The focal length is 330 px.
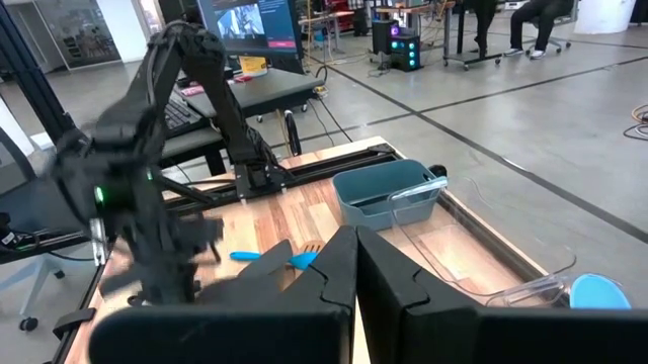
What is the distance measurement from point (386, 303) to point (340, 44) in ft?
22.72

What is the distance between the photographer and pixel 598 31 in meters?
4.98

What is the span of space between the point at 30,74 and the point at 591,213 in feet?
8.06

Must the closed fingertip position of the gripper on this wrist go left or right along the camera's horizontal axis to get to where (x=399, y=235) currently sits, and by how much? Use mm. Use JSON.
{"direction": "right", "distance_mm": 137}

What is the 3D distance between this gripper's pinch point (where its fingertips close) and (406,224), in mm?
584

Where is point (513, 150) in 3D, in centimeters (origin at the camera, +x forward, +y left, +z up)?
(260.5, -150.6, 26.3)

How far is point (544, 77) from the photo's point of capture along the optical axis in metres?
3.96

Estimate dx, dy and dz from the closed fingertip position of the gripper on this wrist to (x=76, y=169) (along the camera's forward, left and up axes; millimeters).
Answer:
(216, 258, 32)

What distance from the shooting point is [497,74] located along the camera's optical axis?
4.29m

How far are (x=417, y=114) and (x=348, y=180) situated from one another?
3.01 metres

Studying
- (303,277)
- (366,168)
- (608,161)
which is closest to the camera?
(303,277)

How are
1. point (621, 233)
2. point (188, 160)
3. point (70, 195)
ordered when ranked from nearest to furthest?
point (70, 195) < point (188, 160) < point (621, 233)

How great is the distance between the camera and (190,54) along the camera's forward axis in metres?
0.52

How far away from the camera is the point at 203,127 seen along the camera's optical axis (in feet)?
3.82

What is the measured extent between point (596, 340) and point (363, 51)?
685.1 centimetres

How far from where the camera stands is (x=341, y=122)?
11.834 ft

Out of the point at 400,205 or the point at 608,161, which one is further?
the point at 608,161

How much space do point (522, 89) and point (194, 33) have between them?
4123mm

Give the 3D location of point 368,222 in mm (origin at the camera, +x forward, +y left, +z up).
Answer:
(646, -85, -78)

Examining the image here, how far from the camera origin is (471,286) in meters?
0.53

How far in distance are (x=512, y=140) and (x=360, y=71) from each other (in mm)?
3171

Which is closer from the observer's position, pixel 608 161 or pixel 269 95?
pixel 269 95

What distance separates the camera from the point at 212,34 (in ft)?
1.78

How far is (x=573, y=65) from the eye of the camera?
13.650 ft

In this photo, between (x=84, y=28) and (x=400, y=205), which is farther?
(x=84, y=28)

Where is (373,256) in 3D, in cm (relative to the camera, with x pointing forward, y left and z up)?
(7.9, -1.2, -1.8)

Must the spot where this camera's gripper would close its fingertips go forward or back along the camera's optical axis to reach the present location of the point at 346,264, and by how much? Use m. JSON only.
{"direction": "back", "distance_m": 0.034}
